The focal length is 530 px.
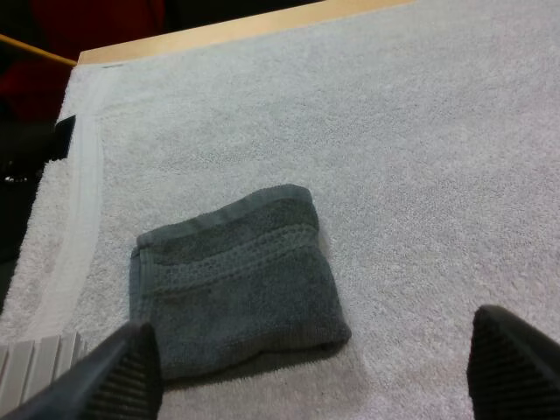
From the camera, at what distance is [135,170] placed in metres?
0.495

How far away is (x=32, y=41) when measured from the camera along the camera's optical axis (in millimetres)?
1223

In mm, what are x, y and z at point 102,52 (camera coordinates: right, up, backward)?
(-235, 208, -670)

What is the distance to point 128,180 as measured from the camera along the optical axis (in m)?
0.487

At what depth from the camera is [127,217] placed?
17.89 inches

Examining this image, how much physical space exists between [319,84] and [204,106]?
11.9cm

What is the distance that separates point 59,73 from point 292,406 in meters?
0.988

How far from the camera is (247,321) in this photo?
33.8 cm

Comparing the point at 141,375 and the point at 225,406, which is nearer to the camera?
the point at 141,375

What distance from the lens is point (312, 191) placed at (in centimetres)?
43.8

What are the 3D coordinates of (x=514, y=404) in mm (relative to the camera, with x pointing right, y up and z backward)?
(35, -29, -85)

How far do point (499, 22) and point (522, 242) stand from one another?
0.950 ft

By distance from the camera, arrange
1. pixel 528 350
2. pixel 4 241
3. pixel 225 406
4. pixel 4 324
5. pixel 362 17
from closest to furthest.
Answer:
pixel 528 350
pixel 225 406
pixel 4 324
pixel 4 241
pixel 362 17

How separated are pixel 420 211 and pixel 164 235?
0.643 feet

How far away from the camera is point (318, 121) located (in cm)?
49.8

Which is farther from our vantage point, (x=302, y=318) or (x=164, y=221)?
(x=164, y=221)

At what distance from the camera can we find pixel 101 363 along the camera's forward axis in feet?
0.266

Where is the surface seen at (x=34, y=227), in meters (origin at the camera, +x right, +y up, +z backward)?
(-0.221, -0.007, -0.463)

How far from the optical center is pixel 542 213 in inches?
15.17

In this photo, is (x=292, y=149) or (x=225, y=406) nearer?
(x=225, y=406)

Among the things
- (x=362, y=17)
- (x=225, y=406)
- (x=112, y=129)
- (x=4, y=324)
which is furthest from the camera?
(x=362, y=17)

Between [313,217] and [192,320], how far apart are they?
11.5 centimetres

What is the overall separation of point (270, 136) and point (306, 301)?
0.673ft
